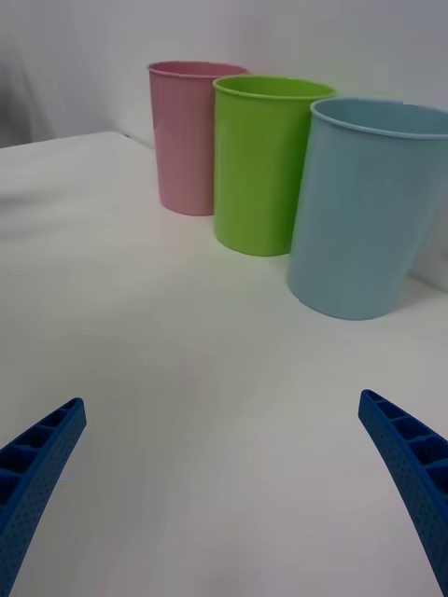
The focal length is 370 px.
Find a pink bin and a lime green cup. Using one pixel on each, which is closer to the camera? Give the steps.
Pink bin: at (182, 103), depth ≈ 54.3 cm
Lime green cup: at (260, 137), depth ≈ 45.6 cm
Comparison: 45.6 < 54.3
Closer: lime green cup
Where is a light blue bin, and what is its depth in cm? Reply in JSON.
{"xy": [368, 191], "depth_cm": 35.8}
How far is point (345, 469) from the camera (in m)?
0.31
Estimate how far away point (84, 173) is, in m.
0.80
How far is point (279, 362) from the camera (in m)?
0.40
